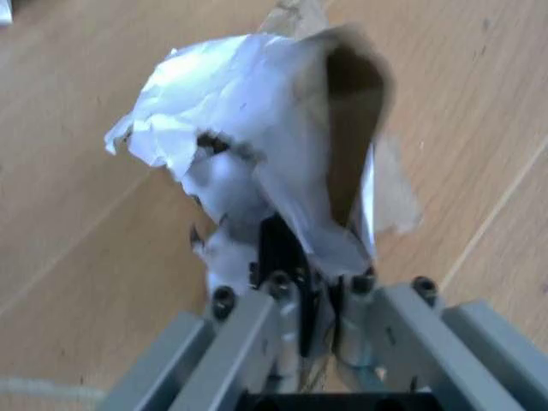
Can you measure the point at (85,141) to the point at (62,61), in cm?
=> 5.6
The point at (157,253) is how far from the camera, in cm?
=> 14.8
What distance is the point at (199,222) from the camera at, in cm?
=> 14.9
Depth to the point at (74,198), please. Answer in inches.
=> 6.3
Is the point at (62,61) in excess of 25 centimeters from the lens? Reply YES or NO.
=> NO
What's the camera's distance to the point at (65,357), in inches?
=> 5.4
